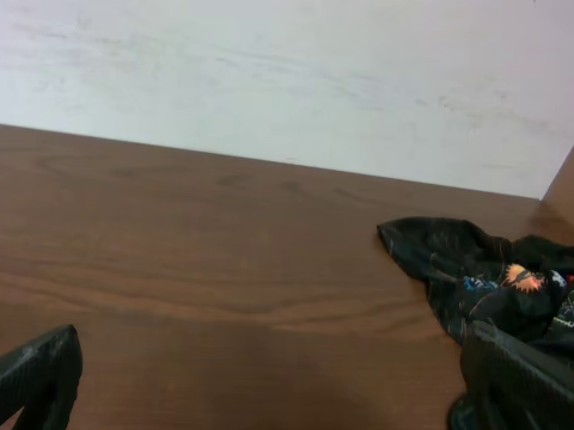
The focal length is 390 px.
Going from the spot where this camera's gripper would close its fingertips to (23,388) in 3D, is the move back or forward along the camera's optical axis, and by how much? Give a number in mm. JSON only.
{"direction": "back", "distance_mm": 23}

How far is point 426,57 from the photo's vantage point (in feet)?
1.831

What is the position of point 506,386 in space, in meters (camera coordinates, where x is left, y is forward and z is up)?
(-0.045, 0.081, -0.035)

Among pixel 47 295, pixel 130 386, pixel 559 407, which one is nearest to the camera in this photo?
pixel 559 407

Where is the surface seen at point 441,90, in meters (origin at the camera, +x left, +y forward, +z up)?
(-0.229, 0.584, 0.186)

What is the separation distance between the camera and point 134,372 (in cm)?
26.4

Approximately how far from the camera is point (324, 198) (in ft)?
1.792

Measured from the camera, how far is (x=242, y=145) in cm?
59.8

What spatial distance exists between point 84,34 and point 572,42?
0.683 meters

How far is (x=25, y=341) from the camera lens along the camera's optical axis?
266 mm

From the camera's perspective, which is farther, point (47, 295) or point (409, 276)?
point (409, 276)

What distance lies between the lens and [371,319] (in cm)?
35.8

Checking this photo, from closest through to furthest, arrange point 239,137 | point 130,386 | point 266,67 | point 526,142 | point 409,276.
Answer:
1. point 130,386
2. point 409,276
3. point 266,67
4. point 239,137
5. point 526,142

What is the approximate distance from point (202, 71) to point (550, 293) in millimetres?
493

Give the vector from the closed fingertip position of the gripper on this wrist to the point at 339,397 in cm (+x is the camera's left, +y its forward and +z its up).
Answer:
(-4.2, 18.7, -9.7)

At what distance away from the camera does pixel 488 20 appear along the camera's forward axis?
544 millimetres

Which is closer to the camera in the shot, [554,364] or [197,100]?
[554,364]

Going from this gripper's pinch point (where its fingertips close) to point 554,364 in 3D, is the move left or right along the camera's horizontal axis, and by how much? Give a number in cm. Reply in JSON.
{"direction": "right", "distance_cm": 5.4}

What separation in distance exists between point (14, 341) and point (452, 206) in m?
0.574

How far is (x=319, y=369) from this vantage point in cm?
29.8

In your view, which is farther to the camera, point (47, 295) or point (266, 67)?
point (266, 67)

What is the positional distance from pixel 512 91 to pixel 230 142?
1.424ft

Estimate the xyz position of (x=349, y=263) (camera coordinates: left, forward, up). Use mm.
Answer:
(-67, 425, -52)

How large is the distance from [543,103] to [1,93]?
80.7 cm

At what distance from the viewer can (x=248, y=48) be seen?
20.75 inches

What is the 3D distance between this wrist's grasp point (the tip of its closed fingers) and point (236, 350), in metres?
0.217

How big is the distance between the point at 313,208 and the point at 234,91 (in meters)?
0.206
